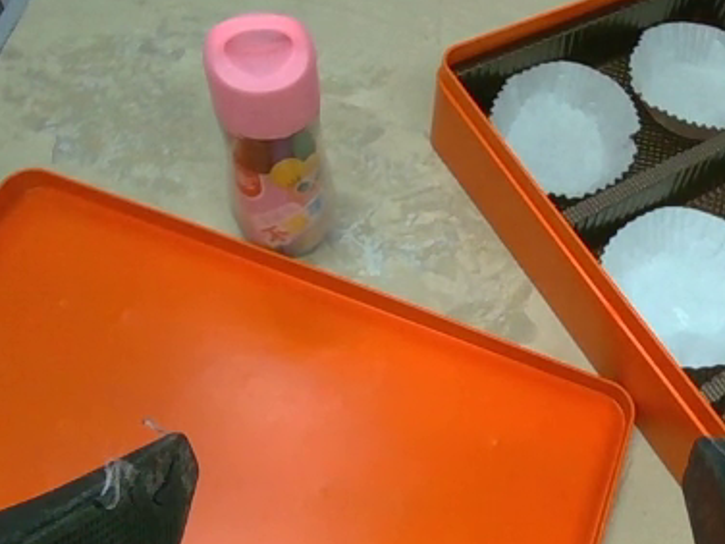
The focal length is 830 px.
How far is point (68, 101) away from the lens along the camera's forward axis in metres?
0.472

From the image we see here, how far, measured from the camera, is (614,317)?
1.158 ft

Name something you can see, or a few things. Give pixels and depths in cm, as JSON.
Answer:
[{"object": "orange lid", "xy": [253, 404], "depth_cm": 38.3}, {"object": "pink-capped bottle", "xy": [270, 134], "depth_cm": 34.2}]

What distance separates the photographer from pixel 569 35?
447 millimetres

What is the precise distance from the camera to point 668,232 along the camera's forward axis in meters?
0.408

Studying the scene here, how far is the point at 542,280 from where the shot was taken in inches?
15.85

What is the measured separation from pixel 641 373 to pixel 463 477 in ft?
0.300

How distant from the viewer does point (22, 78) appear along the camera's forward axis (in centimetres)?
48.0

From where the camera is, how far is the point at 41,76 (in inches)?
18.93

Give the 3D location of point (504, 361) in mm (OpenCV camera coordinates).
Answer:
(68, 43, 390)

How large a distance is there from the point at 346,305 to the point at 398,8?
0.205 m

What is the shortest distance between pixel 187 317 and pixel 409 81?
0.185 metres

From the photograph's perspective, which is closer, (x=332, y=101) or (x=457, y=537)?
(x=457, y=537)

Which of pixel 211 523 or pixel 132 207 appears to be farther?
pixel 132 207

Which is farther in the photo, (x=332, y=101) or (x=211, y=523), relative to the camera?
(x=332, y=101)

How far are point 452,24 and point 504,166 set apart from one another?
0.149m

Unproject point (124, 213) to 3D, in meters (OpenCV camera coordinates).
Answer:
(-0.114, -0.028, 0.433)

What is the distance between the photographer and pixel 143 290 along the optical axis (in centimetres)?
41.3
